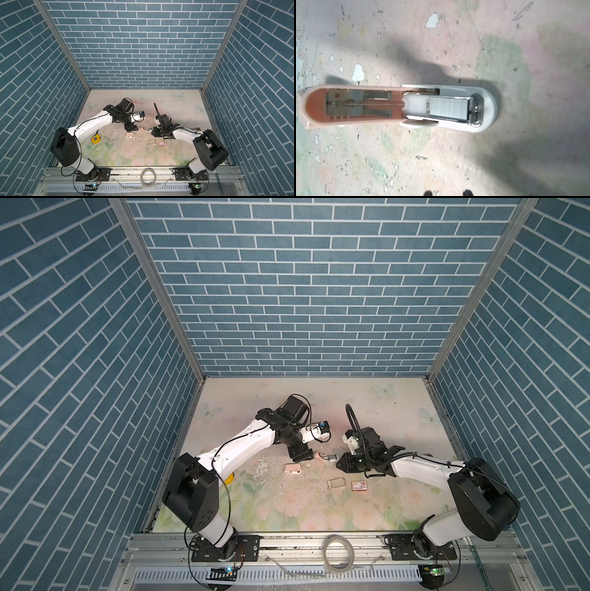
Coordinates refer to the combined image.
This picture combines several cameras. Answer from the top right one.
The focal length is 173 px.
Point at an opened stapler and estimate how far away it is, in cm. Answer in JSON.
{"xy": [398, 106], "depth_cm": 11.7}
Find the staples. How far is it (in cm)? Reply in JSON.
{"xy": [449, 106], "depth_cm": 10.9}
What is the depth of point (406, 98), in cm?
11.9
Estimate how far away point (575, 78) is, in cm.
8.9
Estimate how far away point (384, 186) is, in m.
0.169
